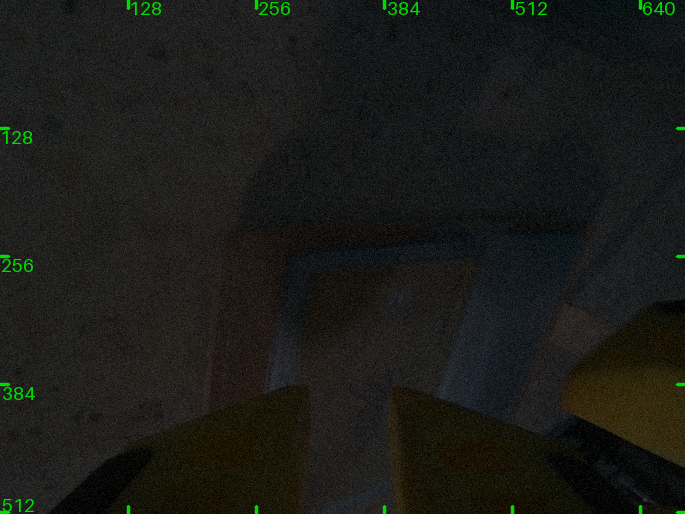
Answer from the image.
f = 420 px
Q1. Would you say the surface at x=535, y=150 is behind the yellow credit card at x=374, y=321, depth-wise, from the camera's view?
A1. Yes

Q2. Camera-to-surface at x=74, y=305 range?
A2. 7.4 cm

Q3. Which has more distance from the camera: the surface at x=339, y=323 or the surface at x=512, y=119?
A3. The surface at x=512, y=119

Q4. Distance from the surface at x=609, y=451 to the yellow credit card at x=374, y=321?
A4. 36.2 cm

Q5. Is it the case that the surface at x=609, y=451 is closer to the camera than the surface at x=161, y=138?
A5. No

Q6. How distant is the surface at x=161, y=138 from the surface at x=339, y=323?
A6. 5.6 cm

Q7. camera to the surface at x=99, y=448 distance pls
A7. 8.8 cm

